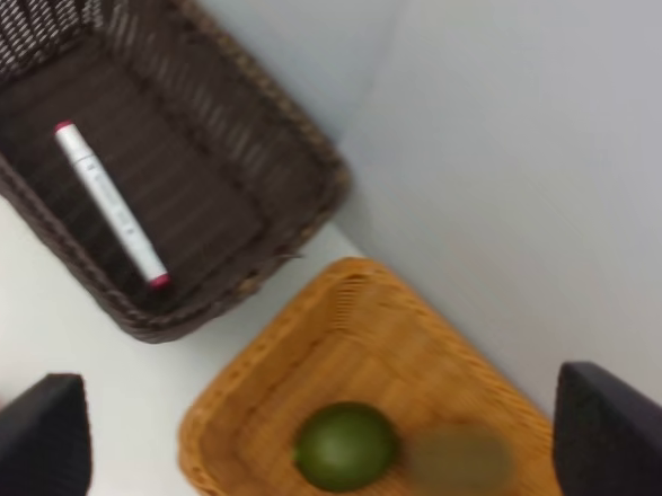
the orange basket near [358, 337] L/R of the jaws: right
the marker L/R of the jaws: left
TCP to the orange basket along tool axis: 15 inches
